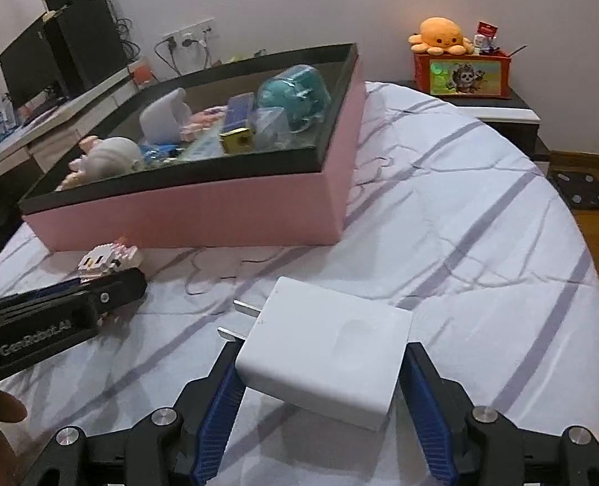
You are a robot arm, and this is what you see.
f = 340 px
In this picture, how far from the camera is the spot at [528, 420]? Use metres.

0.092 metres from the camera.

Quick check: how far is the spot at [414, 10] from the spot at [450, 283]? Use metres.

Somewhere around 1.248 metres.

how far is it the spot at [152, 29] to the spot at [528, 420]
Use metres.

roughly 1.595 metres

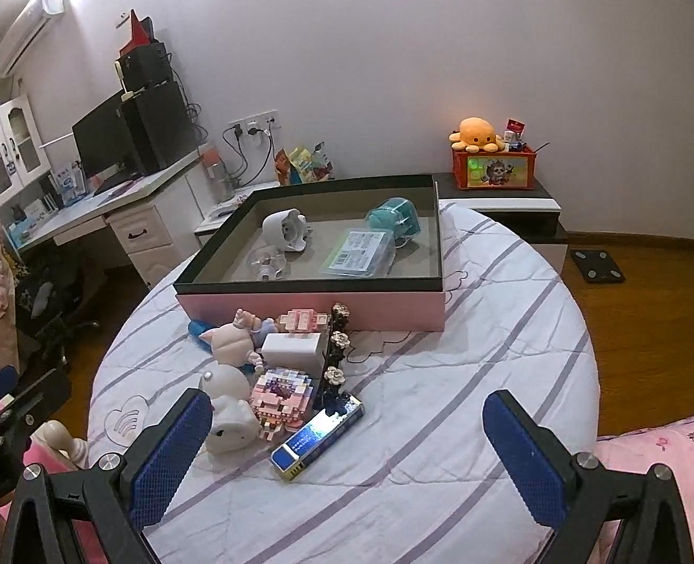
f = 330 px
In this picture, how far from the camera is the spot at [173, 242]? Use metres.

1.138 metres from the camera.

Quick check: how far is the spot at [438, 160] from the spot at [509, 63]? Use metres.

Somewhere around 0.560 metres.

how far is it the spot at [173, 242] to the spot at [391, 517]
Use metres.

roughly 1.242 metres

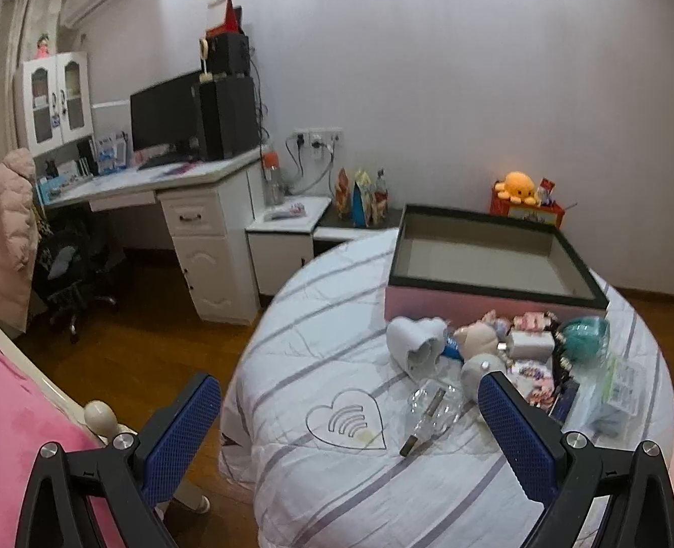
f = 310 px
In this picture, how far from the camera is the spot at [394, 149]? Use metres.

1.342 metres from the camera.

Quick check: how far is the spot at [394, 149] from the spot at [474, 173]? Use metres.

Somewhere around 0.398 metres.

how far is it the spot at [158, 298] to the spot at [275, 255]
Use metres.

roughly 0.861 metres

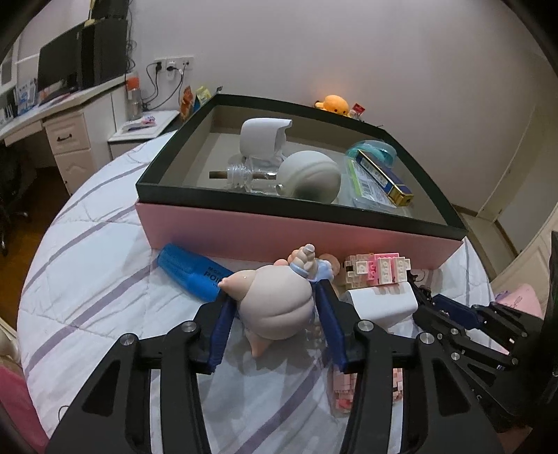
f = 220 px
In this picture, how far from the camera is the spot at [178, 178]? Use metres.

0.173 metres from the camera.

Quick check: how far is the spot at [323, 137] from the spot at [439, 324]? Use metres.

Somewhere around 0.293 metres.

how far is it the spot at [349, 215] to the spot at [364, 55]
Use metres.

roughly 1.339 metres

